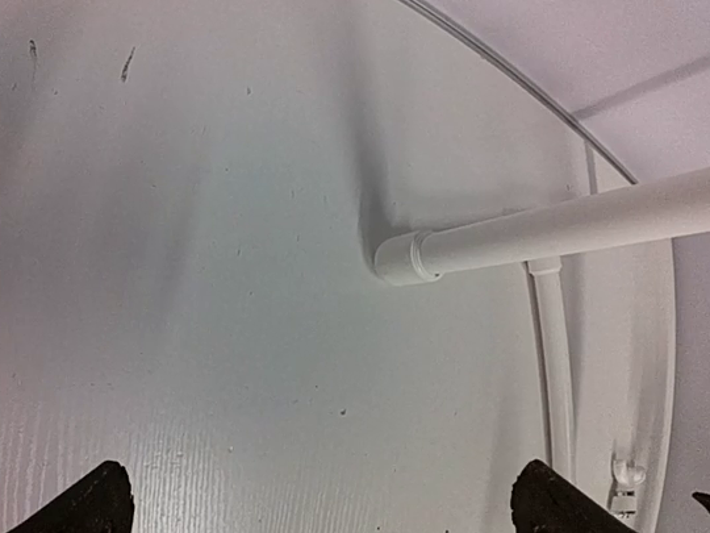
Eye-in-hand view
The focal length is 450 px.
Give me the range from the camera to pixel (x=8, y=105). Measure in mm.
192

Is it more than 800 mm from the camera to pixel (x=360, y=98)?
No.

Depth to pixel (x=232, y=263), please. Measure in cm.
26.0

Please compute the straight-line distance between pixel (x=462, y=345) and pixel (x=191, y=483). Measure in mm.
232

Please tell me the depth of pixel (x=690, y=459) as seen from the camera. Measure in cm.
63.9

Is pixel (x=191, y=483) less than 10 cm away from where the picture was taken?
No.

